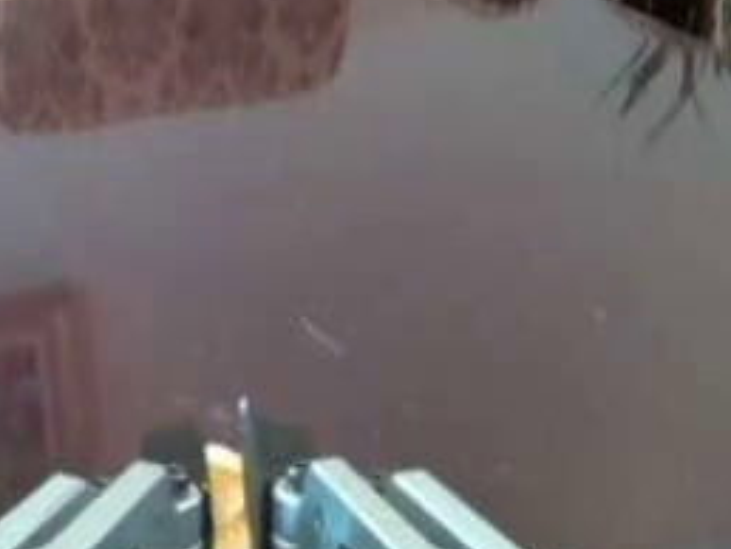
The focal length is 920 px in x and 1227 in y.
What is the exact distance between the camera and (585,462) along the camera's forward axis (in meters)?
0.320

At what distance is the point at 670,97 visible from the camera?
1.966ft

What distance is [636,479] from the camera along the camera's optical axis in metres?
0.315

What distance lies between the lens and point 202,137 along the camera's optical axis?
53.9cm

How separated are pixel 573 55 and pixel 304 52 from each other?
0.182m

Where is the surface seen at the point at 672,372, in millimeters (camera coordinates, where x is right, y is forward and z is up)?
(106, 364, -25)

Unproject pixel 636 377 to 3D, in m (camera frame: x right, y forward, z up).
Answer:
(0.092, 0.359, -0.026)

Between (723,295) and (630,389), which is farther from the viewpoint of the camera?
(723,295)

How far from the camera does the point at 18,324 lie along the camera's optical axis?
1.220 feet

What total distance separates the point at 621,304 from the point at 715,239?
0.235 feet

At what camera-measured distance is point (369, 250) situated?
1.421ft

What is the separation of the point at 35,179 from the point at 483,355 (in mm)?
260

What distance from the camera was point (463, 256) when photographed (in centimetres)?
42.9

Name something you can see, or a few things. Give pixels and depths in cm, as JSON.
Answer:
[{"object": "table", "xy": [381, 222], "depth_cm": 45.4}]

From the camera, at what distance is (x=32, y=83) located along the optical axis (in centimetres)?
61.3

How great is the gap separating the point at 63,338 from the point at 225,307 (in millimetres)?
68

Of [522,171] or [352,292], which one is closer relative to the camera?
[352,292]
